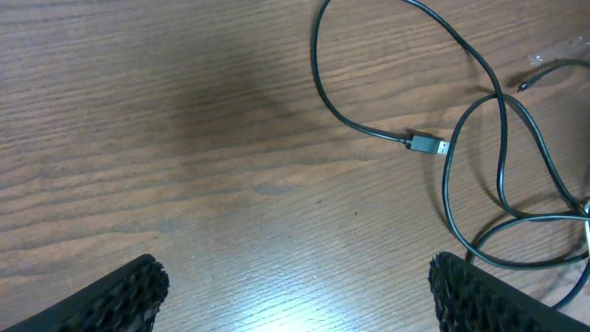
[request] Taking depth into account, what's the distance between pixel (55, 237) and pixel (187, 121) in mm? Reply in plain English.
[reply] Around 128 mm.
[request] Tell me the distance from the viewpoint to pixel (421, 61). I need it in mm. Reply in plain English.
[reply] That's 287 mm.
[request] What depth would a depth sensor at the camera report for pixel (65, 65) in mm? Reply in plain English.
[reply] 237 mm, roughly.
